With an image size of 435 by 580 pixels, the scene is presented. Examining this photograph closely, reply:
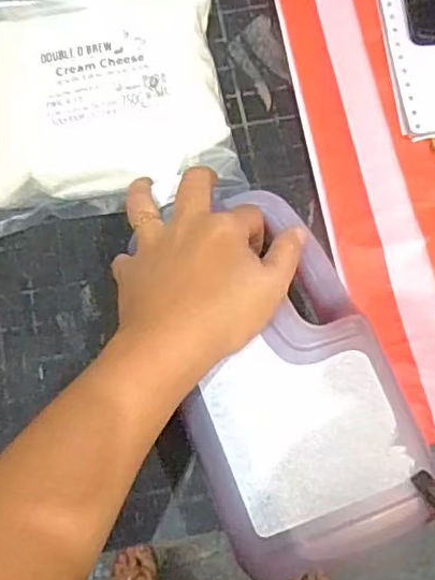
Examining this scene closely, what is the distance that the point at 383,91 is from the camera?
1.662 feet

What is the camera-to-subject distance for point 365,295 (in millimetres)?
455

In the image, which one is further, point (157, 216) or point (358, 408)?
point (157, 216)

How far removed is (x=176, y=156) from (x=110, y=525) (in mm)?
278

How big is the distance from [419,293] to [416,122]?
0.461 ft

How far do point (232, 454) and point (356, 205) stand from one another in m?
0.237

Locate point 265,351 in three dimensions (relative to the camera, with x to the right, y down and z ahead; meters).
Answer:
(0.027, 0.035, 0.341)

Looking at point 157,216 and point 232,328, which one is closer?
point 232,328

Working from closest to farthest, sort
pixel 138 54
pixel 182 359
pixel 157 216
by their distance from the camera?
1. pixel 182 359
2. pixel 157 216
3. pixel 138 54

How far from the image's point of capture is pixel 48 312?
1.480ft

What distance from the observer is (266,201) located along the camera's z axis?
1.350ft

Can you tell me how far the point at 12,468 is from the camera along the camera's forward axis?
27.0cm

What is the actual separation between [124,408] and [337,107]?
1.097ft

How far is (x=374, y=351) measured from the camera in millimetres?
348

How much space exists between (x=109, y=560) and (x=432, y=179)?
1.021 m

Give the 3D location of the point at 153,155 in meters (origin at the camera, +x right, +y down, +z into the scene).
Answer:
(-0.049, -0.101, 0.457)

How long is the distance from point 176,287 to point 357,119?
0.263 metres

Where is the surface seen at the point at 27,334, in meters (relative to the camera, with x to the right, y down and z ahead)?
(-0.143, 0.033, 0.444)

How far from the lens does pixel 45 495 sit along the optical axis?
0.264m

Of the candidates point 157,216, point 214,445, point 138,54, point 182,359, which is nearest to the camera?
point 182,359

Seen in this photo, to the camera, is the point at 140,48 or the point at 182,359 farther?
the point at 140,48

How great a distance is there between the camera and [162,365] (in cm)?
29.1

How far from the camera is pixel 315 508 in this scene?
319mm
